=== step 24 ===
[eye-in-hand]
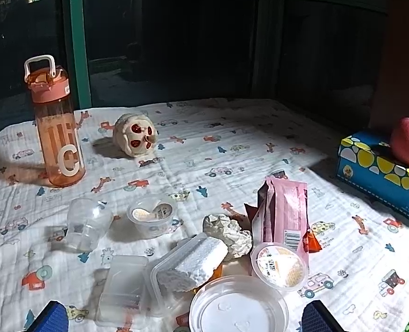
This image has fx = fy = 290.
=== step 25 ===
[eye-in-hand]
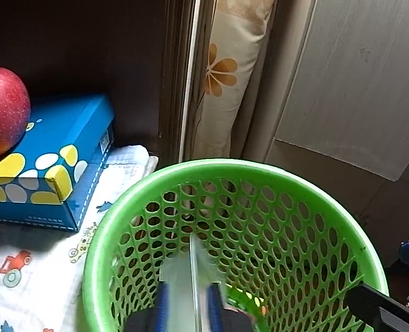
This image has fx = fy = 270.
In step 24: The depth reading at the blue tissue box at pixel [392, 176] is 43.5 cm.
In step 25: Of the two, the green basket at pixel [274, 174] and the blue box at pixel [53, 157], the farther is the green basket.
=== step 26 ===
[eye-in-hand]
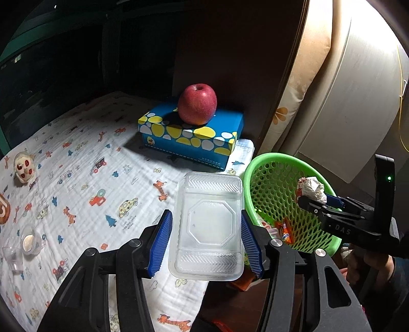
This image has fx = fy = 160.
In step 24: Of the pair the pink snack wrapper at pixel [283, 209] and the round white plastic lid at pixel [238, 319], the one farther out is the pink snack wrapper.
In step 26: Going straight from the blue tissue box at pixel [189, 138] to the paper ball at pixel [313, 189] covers 24.4 cm.
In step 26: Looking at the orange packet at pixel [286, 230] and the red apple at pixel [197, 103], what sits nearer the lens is the red apple.
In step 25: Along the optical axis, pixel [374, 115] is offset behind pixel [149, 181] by 25.1 cm.
